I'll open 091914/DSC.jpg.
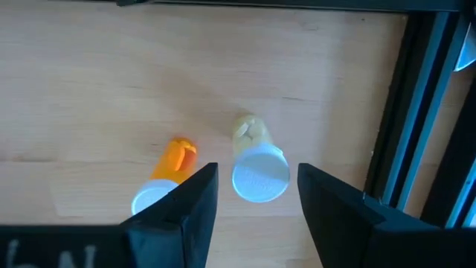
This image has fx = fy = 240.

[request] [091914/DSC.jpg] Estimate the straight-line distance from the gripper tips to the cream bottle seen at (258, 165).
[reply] 1.1 cm
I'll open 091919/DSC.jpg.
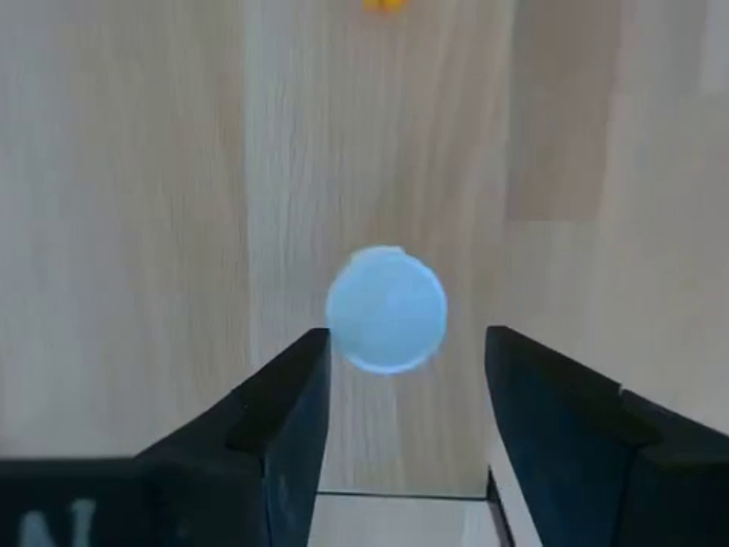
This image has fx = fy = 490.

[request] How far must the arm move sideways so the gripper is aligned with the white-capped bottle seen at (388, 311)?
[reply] Left by 0.5 cm
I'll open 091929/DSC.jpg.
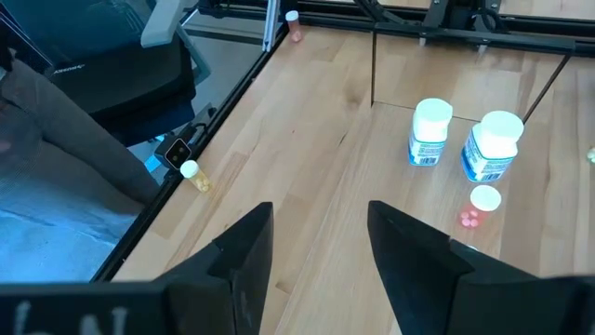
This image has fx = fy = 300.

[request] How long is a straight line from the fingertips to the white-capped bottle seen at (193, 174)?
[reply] 38.6 cm
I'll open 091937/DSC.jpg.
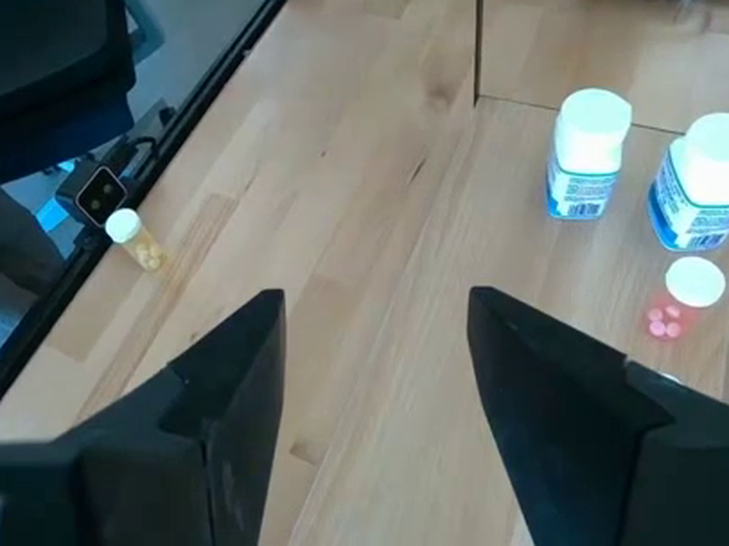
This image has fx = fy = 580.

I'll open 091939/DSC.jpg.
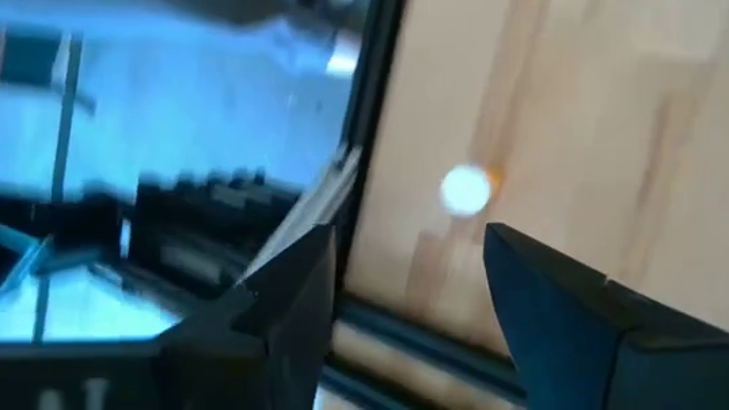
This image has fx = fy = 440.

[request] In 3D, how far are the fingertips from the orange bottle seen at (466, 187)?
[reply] 14.0 cm
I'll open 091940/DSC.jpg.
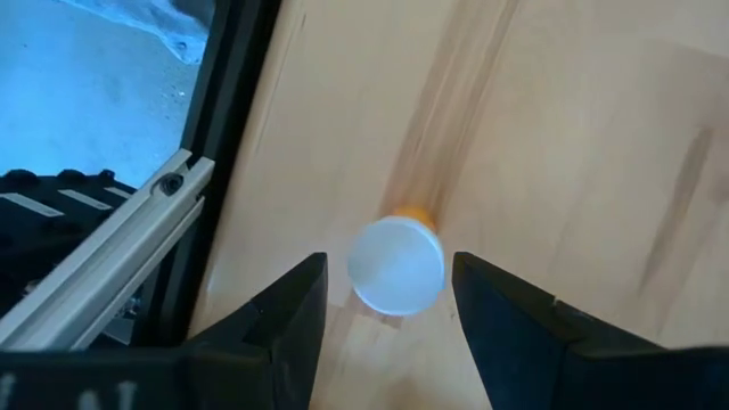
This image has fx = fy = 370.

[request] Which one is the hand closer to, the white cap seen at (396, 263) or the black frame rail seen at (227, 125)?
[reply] The white cap
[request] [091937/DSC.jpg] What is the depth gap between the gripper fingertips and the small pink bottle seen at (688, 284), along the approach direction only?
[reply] 17.6 cm
